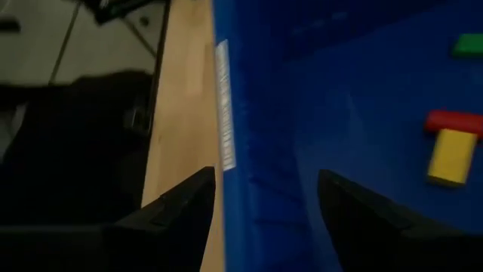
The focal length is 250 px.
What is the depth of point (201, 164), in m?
0.43
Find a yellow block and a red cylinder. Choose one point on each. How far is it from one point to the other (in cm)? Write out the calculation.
Yellow block: at (450, 163), depth ~ 27.2 cm
Red cylinder: at (463, 122), depth ~ 28.3 cm
Difference across the image ~ 5.4 cm
Depth difference = 28.3 - 27.2 = 1.1 cm
Total distance = sqrt(difference across the image**2 + depth difference**2) = sqrt(5.4**2 + 1.1**2) = 5.5 cm
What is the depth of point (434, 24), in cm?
36.7
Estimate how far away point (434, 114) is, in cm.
29.9
